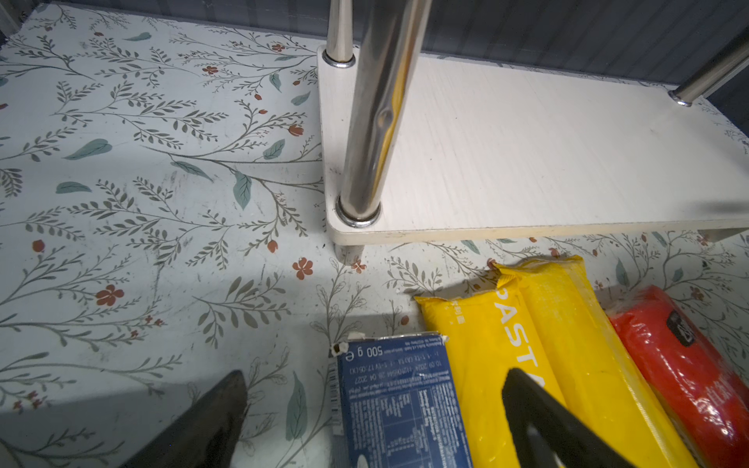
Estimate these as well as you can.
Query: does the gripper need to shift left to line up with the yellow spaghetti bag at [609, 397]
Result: No.
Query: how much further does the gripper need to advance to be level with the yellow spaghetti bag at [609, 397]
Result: It's 5.1 centimetres.
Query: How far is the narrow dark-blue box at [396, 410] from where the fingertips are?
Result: 7.0 centimetres in a straight line.
